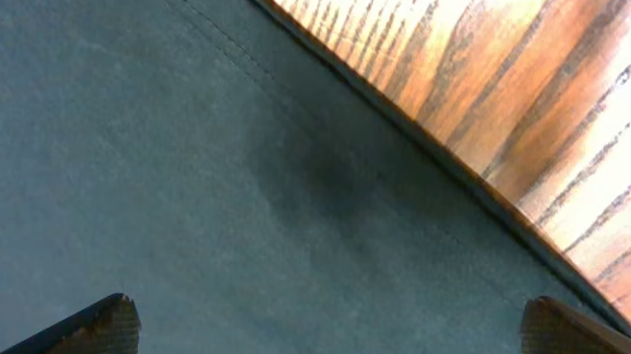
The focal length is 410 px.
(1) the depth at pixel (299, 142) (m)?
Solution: ~0.126 m.
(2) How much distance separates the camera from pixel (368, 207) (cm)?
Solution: ~13.0 cm.
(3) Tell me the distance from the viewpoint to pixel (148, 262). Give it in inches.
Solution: ~7.7 in.
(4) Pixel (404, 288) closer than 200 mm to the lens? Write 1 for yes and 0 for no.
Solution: 1
